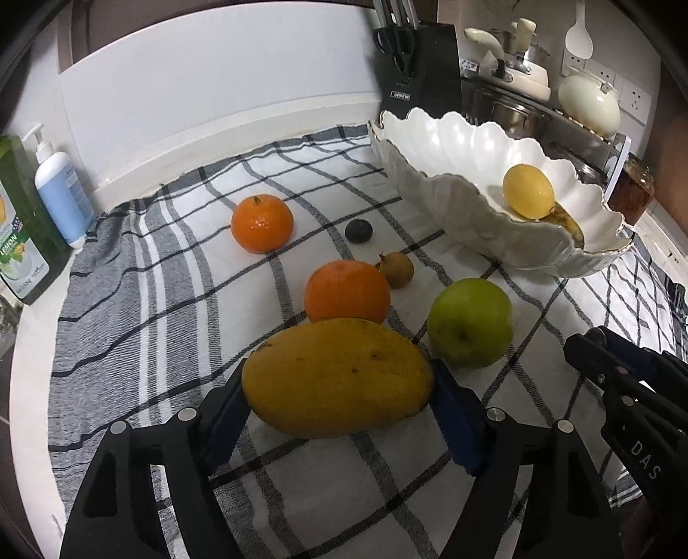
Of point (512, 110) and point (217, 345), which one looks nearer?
point (217, 345)

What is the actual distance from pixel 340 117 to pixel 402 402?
0.469 metres

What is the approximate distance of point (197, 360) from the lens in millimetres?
139

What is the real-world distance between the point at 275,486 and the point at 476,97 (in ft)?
2.250

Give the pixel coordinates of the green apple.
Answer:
(470, 323)

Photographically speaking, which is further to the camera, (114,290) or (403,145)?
(403,145)

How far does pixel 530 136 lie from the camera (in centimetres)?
38.2

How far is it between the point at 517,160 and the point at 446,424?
36.3cm

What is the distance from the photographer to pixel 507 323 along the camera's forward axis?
11.4cm

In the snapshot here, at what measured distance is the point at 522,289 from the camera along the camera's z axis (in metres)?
0.174

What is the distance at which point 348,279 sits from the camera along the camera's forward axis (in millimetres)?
125

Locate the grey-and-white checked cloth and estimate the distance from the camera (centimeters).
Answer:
(172, 310), 16.2 centimeters

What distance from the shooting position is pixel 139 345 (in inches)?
5.57

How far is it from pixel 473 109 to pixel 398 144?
384 mm

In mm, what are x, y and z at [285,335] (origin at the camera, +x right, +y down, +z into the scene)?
(-22, 17, 100)

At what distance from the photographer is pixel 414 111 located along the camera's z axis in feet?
0.870

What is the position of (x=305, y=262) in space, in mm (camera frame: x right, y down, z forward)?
(-26, -21, 189)

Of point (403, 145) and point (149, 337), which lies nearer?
point (149, 337)

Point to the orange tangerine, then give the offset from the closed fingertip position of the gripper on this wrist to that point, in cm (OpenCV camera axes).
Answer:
(347, 292), offset (0.3, -3.5, -0.8)

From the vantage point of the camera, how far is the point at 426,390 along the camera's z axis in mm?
94
